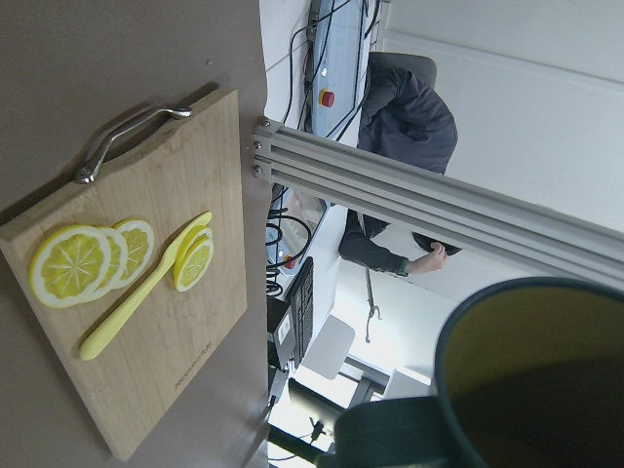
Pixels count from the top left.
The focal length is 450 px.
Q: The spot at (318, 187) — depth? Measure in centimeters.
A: Around 51.0 centimeters
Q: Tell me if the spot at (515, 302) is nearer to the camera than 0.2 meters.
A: Yes
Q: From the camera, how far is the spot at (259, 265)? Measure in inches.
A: Around 26.2 inches
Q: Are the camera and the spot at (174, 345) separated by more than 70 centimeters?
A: No
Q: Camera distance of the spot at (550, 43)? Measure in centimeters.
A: Around 202.8 centimeters
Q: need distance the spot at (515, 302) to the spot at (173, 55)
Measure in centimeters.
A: Around 31.5 centimeters
